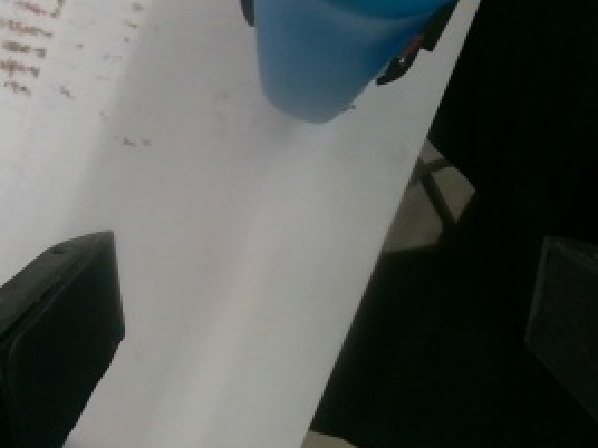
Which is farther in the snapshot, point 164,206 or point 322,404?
point 322,404

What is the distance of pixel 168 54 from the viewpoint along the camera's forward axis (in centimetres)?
27.4

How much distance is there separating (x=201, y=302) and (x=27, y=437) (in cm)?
22.6

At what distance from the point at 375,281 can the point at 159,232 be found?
0.671 ft

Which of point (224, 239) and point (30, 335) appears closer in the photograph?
point (30, 335)

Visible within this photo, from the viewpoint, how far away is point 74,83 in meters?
0.269

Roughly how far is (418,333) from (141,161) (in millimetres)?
252

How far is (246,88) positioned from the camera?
0.281m

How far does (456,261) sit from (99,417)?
0.987ft

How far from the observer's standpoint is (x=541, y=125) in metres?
0.385

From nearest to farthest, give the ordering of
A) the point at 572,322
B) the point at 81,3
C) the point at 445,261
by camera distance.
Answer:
the point at 572,322
the point at 81,3
the point at 445,261

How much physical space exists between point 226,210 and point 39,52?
0.456ft

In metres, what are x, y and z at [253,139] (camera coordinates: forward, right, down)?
(0.284, -0.027, -0.050)

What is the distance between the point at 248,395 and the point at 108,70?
0.212 metres

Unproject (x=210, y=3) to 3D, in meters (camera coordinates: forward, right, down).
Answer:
(0.275, -0.051, -0.127)

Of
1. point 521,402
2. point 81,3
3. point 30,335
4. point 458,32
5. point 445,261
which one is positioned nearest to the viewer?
point 30,335

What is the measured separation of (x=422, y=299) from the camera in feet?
1.314

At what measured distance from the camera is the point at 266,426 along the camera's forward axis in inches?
11.86

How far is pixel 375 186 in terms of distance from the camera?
29.6 cm

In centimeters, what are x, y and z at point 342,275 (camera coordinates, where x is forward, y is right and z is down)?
(29.8, 2.6, 3.1)

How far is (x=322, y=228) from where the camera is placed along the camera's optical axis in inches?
11.59

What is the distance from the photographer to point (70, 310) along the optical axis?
0.247ft

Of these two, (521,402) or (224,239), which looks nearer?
(224,239)
